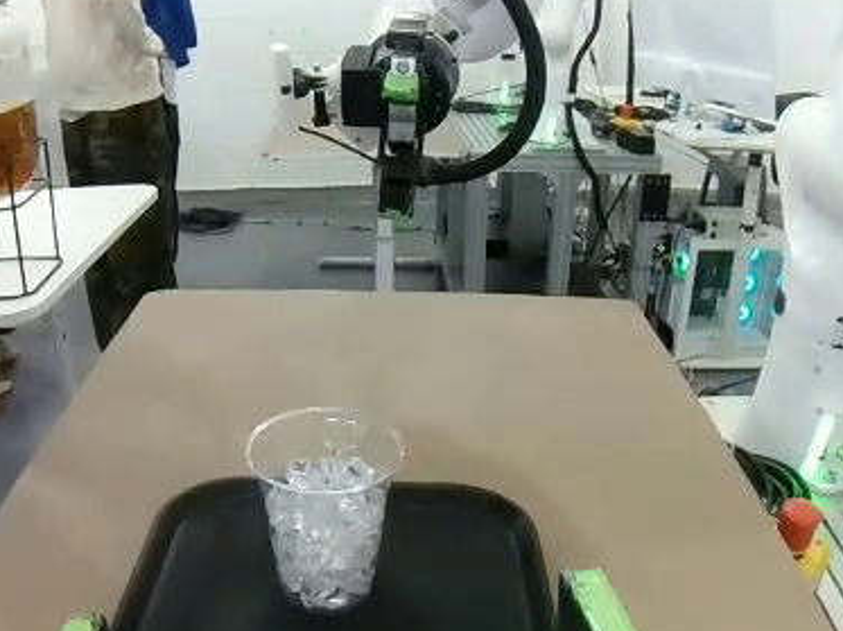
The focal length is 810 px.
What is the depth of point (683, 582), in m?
0.517
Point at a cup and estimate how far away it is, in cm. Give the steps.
Location: (326, 464)
Endpoints: (290, 599), (335, 410)
Size in the image = √((335 - 290)² + (599 - 410)²) = 194 px
Physical size ≈ 12.2 cm
Depth = focal length · physical size / size in the image = 810 · 12.2 / 194 = 50.9 cm
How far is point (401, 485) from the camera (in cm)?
59.7
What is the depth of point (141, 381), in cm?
76.2
